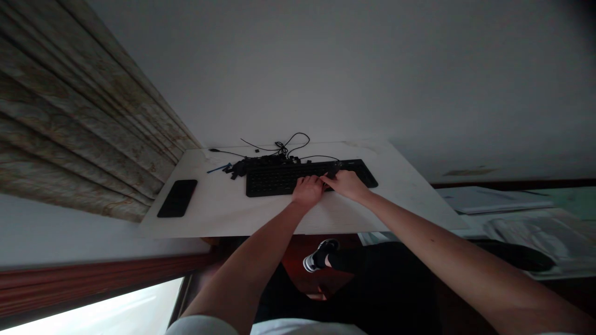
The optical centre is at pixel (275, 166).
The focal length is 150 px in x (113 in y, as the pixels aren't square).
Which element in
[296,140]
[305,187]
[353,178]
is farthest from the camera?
[296,140]

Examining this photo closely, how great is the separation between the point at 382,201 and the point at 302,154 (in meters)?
0.33

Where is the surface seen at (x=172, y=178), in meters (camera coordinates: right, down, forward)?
(-0.370, 0.056, 0.523)

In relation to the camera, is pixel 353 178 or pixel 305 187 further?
pixel 305 187

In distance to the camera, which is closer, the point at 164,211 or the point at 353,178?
the point at 353,178

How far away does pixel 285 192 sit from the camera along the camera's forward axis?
1.525 ft

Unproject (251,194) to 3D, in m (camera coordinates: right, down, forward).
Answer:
(-0.075, 0.115, 0.462)

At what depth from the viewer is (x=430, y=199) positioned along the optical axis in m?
0.43

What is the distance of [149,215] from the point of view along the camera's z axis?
0.43 meters

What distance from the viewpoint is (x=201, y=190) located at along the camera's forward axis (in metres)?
0.49

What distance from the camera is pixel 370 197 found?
31.8 cm

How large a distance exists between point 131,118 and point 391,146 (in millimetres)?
863

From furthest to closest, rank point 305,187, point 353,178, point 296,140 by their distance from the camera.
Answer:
point 296,140 → point 305,187 → point 353,178

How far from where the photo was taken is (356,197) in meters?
0.33

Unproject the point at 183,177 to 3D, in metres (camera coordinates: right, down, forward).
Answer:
(-0.328, 0.049, 0.520)

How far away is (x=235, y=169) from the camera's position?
539mm

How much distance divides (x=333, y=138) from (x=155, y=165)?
2.152ft

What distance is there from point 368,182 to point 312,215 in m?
0.23

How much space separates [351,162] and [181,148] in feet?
2.21

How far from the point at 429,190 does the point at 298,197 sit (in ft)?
1.35

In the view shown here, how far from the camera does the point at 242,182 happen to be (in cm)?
50.1

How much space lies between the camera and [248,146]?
625 millimetres
